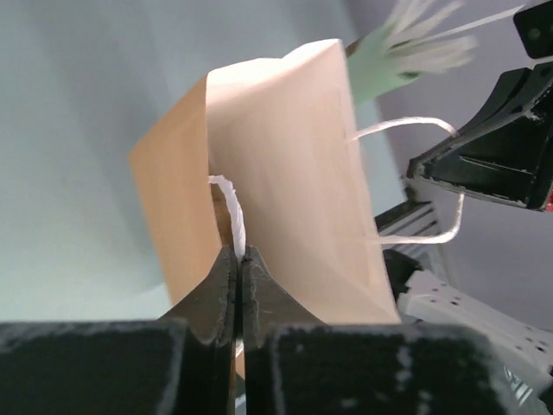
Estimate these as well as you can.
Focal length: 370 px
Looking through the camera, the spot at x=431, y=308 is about 21.3in away.
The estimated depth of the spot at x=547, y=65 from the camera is 10.6in.
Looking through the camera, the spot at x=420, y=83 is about 31.6in away.
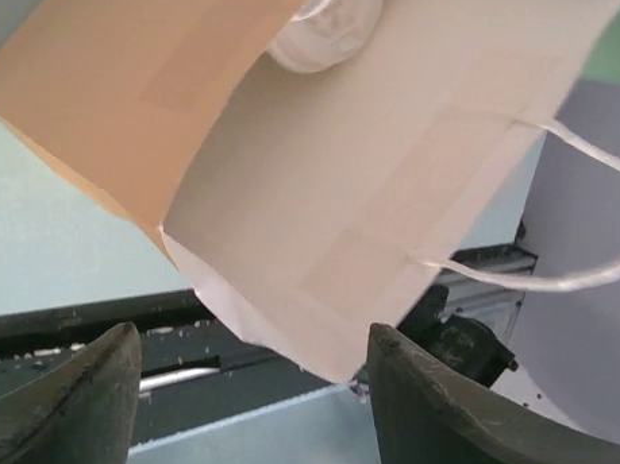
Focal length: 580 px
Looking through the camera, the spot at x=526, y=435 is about 3.1in away.
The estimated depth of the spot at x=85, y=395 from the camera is 3.8in.
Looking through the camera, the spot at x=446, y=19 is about 12.6in away.
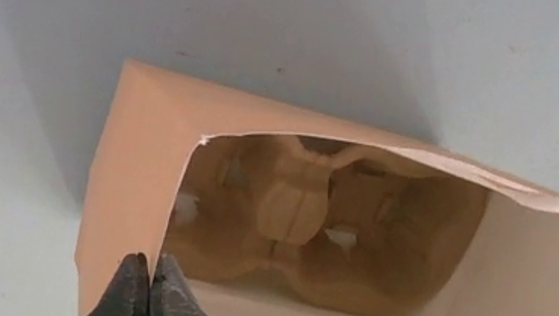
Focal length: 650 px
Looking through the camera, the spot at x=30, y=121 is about 15.1in away.
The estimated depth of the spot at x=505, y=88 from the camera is 17.4in.
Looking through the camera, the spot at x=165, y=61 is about 15.5in away.
